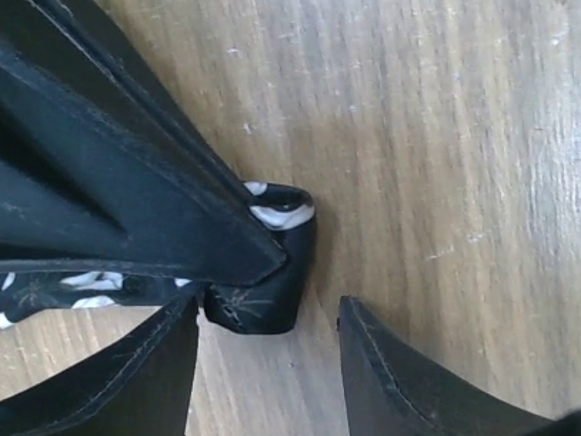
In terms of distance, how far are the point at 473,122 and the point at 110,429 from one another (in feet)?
0.335

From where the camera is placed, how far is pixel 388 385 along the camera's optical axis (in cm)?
8.5

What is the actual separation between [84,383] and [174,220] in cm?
4.5

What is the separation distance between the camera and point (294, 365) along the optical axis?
16.0cm

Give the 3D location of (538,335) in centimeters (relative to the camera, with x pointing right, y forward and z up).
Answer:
(6.3, 14.0, -3.0)

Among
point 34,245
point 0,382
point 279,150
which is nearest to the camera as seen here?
point 34,245

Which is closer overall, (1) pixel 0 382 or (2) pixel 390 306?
(2) pixel 390 306

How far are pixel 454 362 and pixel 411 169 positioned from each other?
0.053 meters

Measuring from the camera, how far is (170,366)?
0.114 m

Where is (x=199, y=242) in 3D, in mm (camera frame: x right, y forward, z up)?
(-21, 126, -6)

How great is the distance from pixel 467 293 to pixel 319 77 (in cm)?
6.6

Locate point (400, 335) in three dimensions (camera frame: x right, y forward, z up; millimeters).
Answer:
(30, 150, -32)

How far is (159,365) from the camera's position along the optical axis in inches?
4.13

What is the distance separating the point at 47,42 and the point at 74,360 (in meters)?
0.114

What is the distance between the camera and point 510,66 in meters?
0.128

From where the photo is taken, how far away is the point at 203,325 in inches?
6.50

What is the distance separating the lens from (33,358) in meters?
0.186

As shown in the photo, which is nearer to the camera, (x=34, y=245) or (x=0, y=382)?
(x=34, y=245)

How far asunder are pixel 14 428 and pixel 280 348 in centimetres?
10.0

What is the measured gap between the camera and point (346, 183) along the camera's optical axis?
0.472ft

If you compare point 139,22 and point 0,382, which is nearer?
point 139,22

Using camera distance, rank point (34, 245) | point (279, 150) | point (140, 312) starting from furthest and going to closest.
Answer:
point (140, 312), point (279, 150), point (34, 245)

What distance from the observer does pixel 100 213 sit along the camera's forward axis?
0.401ft
